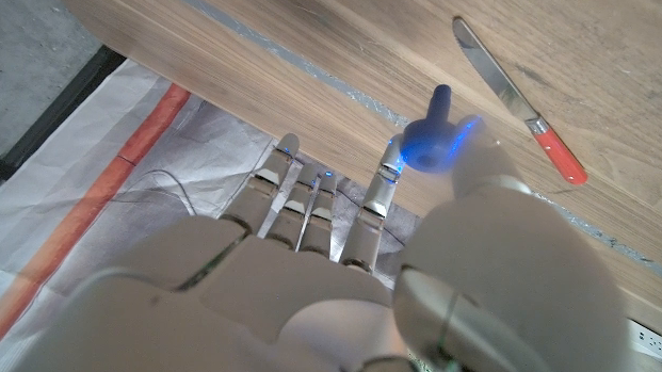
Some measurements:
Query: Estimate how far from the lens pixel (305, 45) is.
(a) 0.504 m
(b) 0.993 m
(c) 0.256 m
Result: (c) 0.256 m
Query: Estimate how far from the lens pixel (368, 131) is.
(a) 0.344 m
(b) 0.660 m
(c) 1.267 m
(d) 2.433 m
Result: (a) 0.344 m
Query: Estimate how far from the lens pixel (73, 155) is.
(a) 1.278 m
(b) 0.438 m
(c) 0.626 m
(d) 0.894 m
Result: (b) 0.438 m
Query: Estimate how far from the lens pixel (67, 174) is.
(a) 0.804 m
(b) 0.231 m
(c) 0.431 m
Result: (c) 0.431 m
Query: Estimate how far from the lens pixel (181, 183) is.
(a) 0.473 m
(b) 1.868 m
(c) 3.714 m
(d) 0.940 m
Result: (a) 0.473 m
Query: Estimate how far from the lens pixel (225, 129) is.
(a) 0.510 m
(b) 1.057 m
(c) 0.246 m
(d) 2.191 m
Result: (a) 0.510 m
